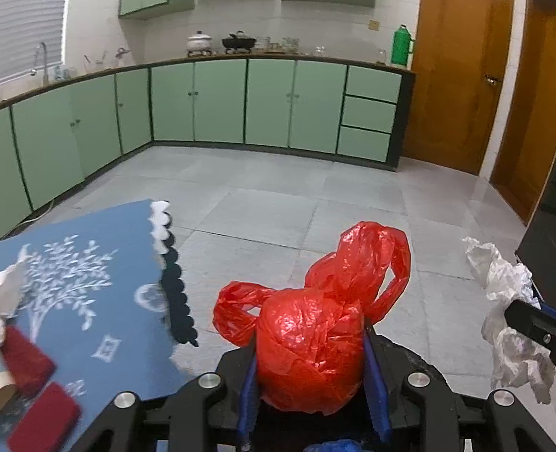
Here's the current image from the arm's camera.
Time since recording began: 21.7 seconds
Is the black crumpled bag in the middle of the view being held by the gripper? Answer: The crumpled bag in the middle is red, not black, and it appears to be at the gripper.
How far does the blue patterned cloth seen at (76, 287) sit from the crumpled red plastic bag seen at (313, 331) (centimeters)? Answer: 28.4 centimeters
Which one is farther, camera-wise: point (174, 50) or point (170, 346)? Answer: point (174, 50)
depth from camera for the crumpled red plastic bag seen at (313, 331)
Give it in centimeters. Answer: 9.6 centimeters
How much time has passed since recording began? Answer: 21.7 seconds have passed since recording began.
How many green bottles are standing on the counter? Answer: Just one.
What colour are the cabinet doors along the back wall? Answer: The cabinet doors are pale green.
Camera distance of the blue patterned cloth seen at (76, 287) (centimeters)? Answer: 25.5 centimeters
